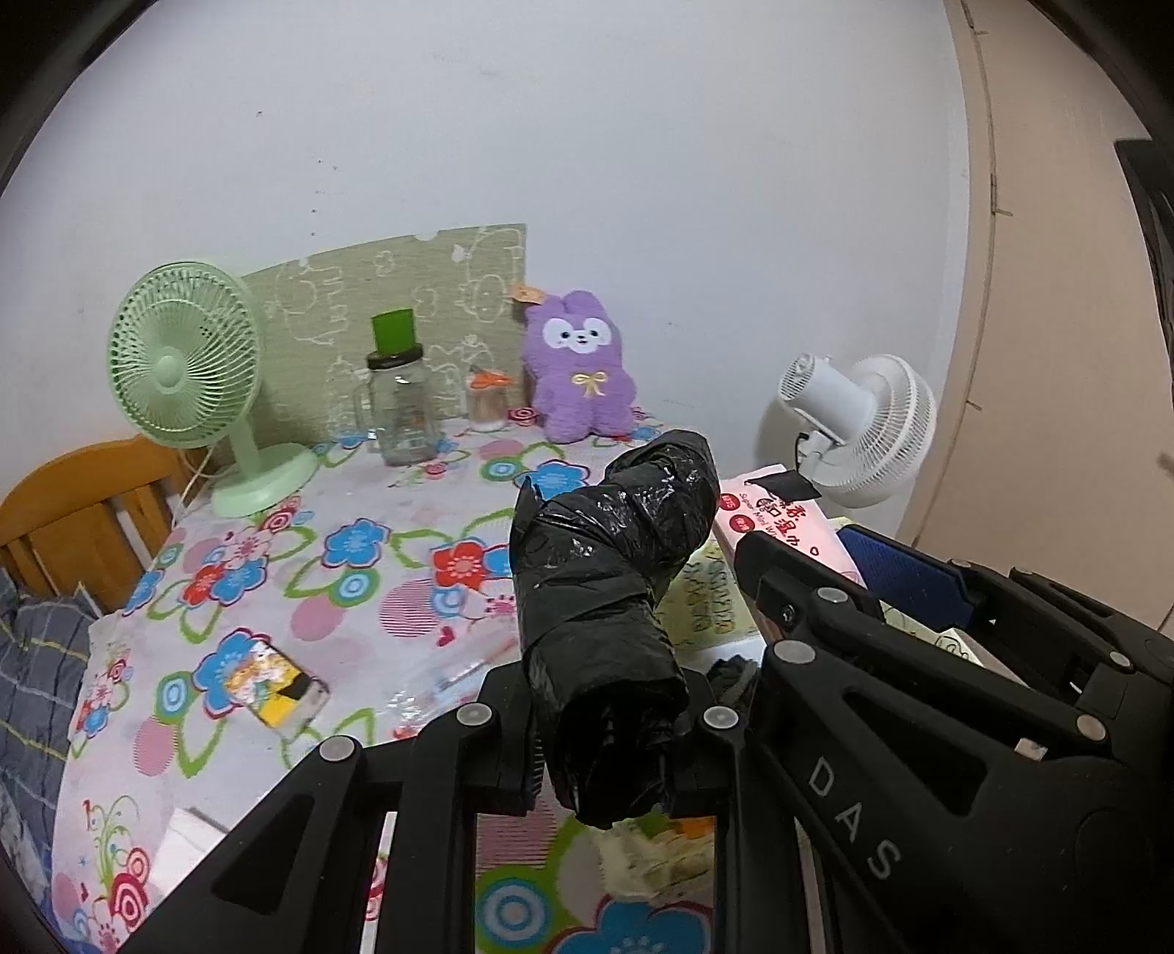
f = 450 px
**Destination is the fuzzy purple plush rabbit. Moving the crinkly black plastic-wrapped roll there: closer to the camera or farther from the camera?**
farther

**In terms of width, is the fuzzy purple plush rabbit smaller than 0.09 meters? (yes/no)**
no

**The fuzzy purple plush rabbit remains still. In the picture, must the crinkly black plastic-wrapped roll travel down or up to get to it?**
up

